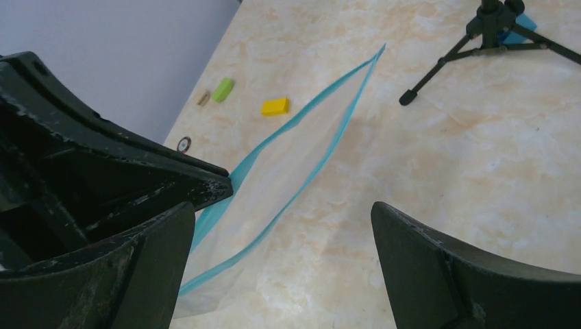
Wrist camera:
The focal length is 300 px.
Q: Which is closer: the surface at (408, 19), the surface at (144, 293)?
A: surface at (144, 293)
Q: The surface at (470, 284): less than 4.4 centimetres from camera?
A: No
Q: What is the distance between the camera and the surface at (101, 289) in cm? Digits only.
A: 7.4
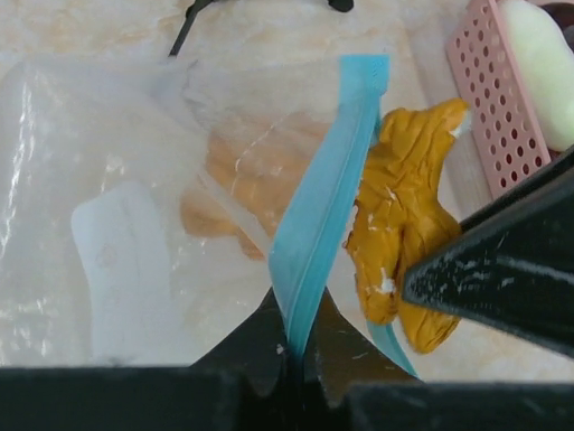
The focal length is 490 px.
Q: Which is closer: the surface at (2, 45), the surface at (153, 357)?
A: surface at (153, 357)
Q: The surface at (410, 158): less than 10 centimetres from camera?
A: No
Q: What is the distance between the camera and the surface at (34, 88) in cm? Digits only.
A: 34.3
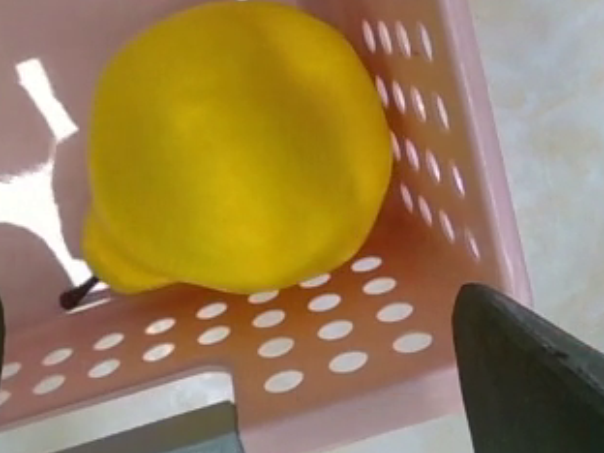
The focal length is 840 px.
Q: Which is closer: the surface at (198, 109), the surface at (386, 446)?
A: surface at (198, 109)
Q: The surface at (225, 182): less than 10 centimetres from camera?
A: No
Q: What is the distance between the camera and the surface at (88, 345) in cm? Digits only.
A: 22.9
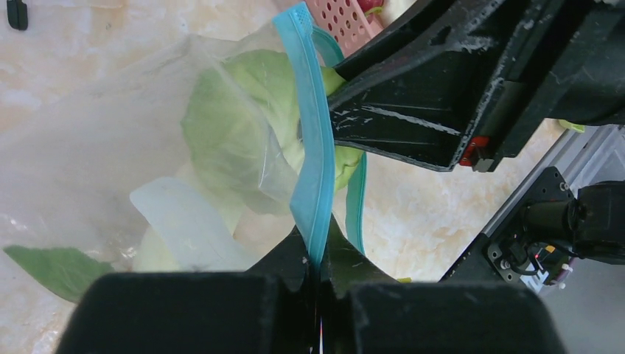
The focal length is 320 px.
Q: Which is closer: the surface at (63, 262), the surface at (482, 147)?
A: surface at (482, 147)
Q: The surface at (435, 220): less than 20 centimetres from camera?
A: No
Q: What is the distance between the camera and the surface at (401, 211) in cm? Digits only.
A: 39.3
